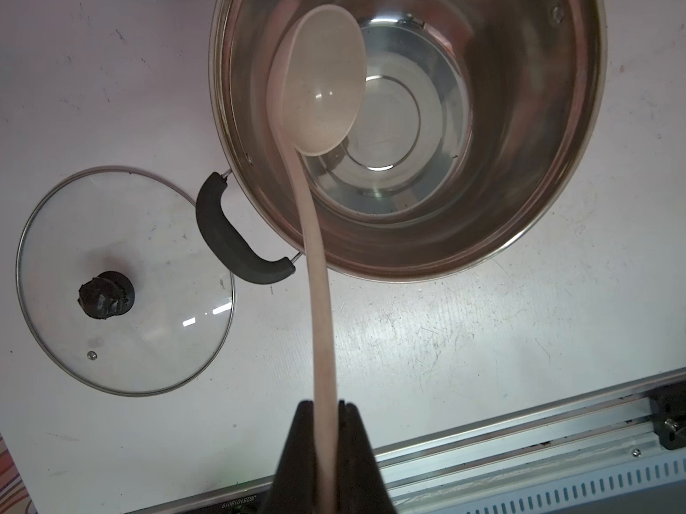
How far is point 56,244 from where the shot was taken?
0.323 meters

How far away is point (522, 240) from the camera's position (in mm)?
346

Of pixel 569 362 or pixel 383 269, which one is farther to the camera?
pixel 569 362

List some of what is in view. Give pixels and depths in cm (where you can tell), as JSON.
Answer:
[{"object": "glass lid", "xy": [159, 248]}, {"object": "spoon", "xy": [328, 80], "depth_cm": 21.6}]

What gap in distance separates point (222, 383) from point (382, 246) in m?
0.255

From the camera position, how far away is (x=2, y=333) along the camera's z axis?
0.338 m

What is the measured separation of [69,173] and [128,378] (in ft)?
0.748

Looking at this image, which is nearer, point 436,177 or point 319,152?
point 319,152

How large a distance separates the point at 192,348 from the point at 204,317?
4.0 centimetres

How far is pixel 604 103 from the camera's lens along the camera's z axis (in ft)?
1.071

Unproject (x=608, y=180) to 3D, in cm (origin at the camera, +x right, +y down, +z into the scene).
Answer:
(28.8, -7.9, 33.9)

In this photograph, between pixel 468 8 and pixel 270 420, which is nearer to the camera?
pixel 468 8

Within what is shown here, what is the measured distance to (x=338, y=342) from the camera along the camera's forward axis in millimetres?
359

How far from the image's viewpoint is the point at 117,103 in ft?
0.995

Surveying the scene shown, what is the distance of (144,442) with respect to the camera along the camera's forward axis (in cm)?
37.0

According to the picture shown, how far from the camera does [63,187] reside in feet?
1.030

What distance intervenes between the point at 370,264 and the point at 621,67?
34.0cm

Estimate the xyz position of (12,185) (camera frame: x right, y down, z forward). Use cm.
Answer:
(-36.4, -7.3, 31.2)
